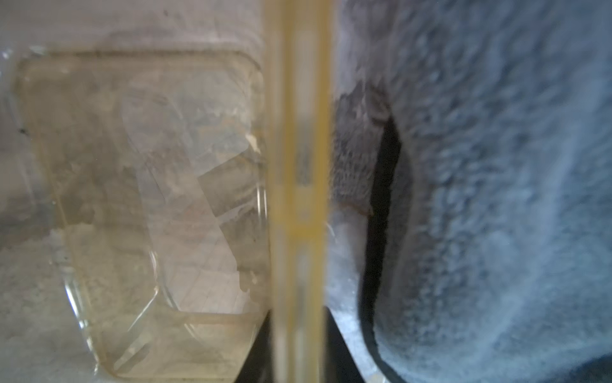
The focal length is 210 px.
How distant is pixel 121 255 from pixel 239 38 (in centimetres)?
9.3

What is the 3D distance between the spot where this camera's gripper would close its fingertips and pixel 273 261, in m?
0.03

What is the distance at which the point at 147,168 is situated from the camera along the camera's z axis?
81 mm

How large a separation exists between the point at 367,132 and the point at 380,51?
2.5 cm

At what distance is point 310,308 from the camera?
0.317 feet

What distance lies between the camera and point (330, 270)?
0.304 feet

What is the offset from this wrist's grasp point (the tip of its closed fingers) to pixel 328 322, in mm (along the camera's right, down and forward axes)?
(11, -5, -13)

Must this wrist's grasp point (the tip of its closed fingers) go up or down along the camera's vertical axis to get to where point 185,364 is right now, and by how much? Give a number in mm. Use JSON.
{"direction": "down", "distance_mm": 27}

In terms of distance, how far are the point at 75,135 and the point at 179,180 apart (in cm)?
3.9

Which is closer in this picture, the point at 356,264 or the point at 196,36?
the point at 196,36

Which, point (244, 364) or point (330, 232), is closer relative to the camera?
point (244, 364)

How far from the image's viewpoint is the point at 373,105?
0.08 metres

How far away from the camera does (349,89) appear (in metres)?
0.07

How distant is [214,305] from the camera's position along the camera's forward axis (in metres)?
0.10

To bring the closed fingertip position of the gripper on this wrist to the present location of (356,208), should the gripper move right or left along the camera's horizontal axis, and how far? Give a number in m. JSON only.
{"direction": "right", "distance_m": 0.022}

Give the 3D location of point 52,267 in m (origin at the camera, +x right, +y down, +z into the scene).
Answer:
(-0.107, 0.029, 0.092)

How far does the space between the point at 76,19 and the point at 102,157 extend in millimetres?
41

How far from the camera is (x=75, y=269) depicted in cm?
9.2

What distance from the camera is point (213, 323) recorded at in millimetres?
99

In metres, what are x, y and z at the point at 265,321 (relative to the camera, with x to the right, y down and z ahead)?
(-0.013, 0.045, 0.083)

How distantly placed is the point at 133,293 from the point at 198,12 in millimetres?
107

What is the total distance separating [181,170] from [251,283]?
0.05 meters

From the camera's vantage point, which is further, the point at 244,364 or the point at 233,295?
the point at 233,295

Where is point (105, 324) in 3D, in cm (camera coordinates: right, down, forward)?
(-9.1, 5.6, 10.0)

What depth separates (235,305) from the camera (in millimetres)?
97
